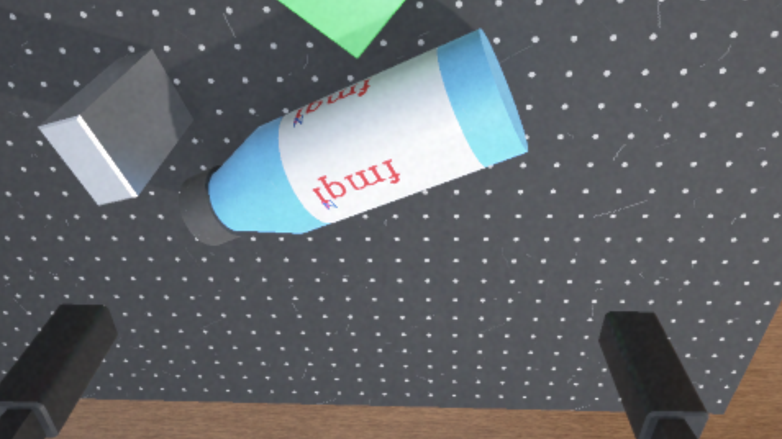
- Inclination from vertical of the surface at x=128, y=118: 0°
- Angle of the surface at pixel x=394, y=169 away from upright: 88°
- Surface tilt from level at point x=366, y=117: 50°
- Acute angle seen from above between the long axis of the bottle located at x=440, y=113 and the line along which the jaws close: 27°
